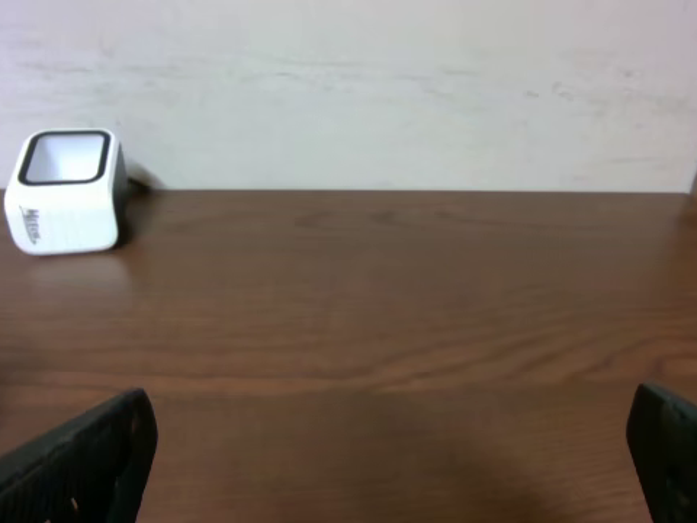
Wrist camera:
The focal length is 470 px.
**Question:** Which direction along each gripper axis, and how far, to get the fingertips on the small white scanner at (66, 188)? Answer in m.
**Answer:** In the end effector's own frame, reaching the small white scanner at (66, 188) takes a move of 0.289 m to the left, 0.045 m down and 0.336 m forward.

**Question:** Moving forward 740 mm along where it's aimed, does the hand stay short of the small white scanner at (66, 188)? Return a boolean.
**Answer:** False

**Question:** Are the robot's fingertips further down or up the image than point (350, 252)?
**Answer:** In the image, the robot's fingertips appear further down.

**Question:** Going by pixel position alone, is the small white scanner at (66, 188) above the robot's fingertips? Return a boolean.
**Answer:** True.

